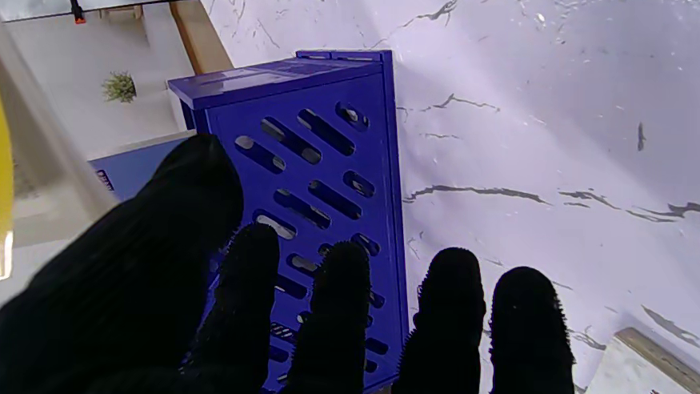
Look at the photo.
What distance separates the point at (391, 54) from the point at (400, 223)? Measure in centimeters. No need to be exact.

12 centimeters or so.

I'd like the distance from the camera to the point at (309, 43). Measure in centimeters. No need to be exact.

Somewhere near 39 centimeters.

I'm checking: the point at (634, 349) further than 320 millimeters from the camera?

no

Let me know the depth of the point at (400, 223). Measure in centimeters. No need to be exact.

Estimated at 32 centimeters.

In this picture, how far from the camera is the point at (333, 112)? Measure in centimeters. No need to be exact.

It's 28 centimeters away.

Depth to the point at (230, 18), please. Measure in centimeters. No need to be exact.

Looks like 63 centimeters.

